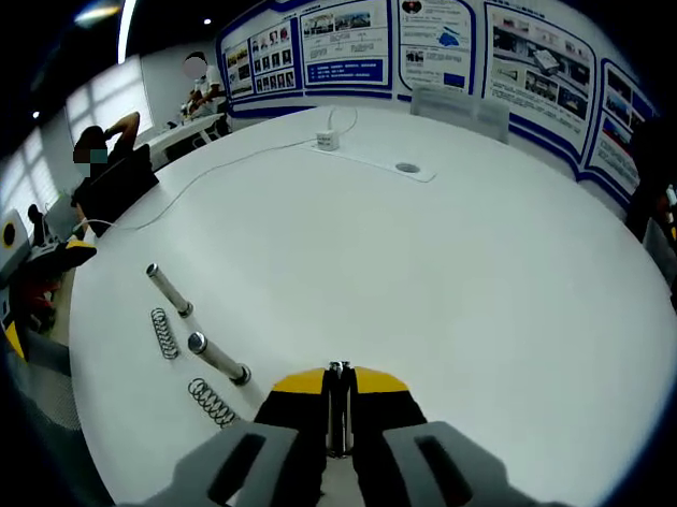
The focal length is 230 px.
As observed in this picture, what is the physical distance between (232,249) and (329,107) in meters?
0.949

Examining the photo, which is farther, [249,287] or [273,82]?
[273,82]

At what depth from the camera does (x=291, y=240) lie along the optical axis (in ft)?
0.752

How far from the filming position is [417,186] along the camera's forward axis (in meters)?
0.305

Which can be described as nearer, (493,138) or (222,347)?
(222,347)

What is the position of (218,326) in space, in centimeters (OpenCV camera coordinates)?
(-9.8, 5.8, 16.0)

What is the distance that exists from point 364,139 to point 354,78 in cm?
205.9

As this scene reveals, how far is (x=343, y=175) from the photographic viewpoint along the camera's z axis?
0.332 m

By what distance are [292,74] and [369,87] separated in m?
1.146

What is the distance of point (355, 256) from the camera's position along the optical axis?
20.9 centimetres

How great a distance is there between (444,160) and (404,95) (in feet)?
6.081

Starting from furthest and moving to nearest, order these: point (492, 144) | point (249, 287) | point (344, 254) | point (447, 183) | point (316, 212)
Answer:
point (492, 144) → point (447, 183) → point (316, 212) → point (344, 254) → point (249, 287)

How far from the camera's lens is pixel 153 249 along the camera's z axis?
238 mm

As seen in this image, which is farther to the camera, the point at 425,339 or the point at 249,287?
the point at 249,287

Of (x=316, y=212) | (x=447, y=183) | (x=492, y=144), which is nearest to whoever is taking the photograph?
(x=316, y=212)

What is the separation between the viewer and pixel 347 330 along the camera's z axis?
15.6 centimetres

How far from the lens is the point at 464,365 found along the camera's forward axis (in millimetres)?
128

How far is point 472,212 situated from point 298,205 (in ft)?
0.744

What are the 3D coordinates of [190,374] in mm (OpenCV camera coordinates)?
(-114, 91, 128)

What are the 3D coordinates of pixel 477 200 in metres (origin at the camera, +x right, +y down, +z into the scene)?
(0.203, -0.080, 0.280)

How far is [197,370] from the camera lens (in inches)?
5.17

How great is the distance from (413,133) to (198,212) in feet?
1.771

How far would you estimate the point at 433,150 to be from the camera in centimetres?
42.5
